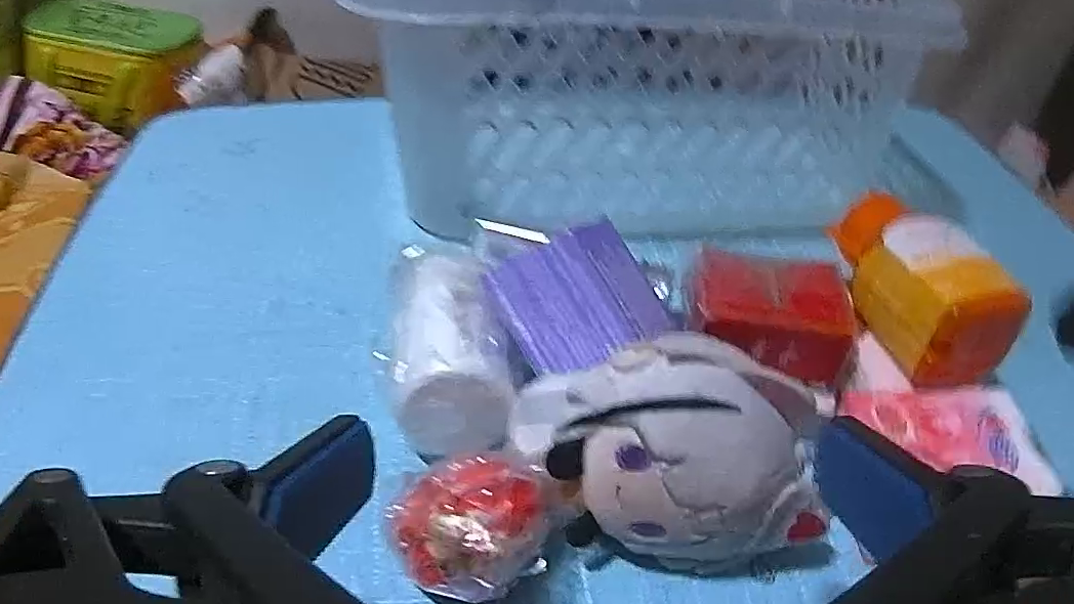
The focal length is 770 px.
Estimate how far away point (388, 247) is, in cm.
33.9
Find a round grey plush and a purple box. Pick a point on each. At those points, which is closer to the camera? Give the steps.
Round grey plush: pixel (675, 451), depth ≈ 18.5 cm
Purple box: pixel (573, 289), depth ≈ 24.0 cm
Compare the depths: 18.5 < 24.0
Closer: round grey plush
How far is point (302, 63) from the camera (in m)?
1.075
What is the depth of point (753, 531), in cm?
19.4
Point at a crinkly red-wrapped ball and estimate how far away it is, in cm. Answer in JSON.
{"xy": [464, 524], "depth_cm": 18.8}
